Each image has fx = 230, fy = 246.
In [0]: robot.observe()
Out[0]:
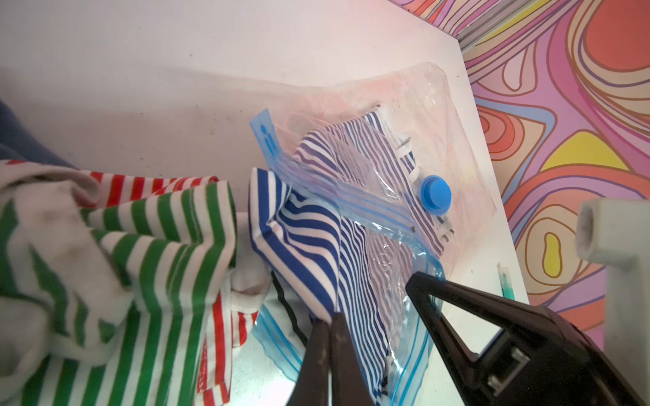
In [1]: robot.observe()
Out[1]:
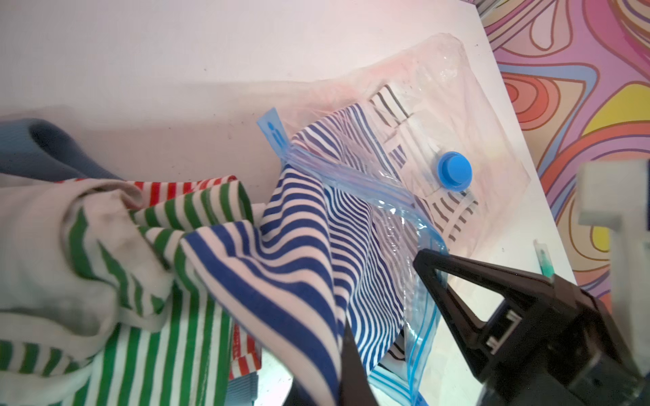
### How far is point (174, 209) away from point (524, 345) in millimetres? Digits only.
202

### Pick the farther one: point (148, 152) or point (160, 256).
point (148, 152)

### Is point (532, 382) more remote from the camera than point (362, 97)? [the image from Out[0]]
No.

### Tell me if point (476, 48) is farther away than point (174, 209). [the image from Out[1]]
Yes.

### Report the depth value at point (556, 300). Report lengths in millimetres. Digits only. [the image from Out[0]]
499

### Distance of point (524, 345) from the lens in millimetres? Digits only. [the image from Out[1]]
129

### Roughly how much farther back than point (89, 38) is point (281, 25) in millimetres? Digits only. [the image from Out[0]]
95

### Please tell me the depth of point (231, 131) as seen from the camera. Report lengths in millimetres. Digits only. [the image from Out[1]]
209

